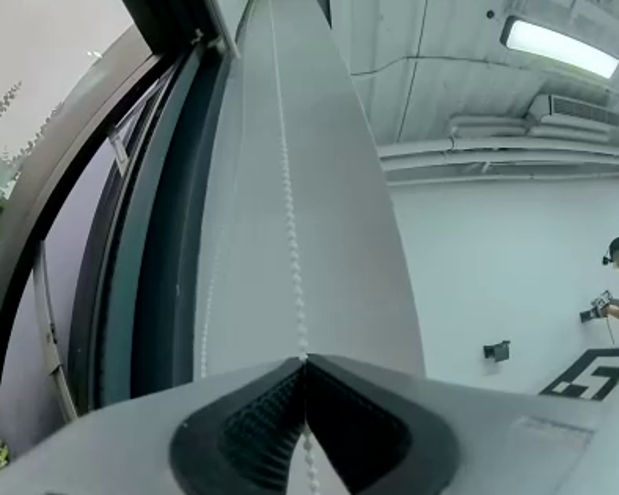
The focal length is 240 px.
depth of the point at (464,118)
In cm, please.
~162.8 cm
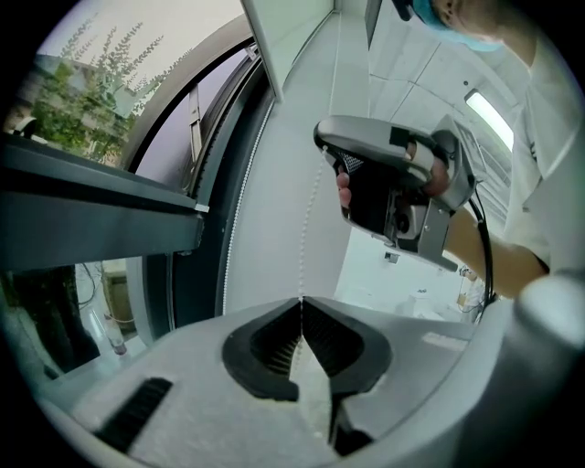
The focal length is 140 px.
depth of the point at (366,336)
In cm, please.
~5.2 cm
